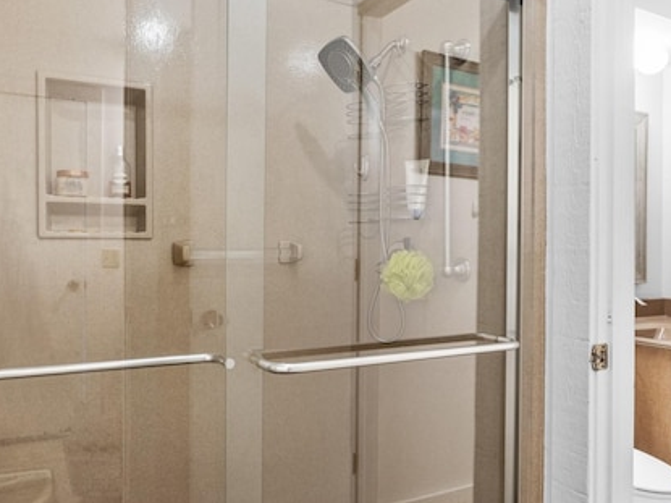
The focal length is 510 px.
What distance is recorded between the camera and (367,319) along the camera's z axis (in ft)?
3.79

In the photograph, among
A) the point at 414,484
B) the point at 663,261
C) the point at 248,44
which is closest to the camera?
the point at 248,44

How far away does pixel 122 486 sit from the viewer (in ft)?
4.38

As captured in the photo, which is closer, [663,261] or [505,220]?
[505,220]

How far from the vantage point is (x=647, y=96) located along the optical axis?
265cm

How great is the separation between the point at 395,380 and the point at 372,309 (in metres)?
0.18

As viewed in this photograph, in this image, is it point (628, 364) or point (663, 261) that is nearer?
point (628, 364)

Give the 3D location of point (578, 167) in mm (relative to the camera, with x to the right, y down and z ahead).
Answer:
(503, -178, 1145)

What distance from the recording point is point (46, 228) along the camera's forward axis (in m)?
1.23

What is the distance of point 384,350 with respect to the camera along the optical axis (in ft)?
3.84

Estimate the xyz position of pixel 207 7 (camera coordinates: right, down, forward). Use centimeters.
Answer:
(-35, -67, 136)

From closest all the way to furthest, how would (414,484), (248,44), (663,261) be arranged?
(248,44) → (414,484) → (663,261)

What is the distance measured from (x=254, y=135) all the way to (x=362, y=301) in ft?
1.42

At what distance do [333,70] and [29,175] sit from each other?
0.79 m

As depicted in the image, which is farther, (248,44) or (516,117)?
(516,117)

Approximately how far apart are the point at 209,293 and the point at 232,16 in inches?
25.6

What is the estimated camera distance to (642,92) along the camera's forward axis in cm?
265

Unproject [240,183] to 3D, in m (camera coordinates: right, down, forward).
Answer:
(-0.21, -0.15, 1.09)

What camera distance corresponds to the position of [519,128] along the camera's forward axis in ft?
4.16

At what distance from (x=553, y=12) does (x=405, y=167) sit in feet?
1.54

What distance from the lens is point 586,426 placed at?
114 centimetres

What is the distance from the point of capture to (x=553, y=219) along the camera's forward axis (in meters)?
1.20

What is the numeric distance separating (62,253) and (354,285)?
752mm
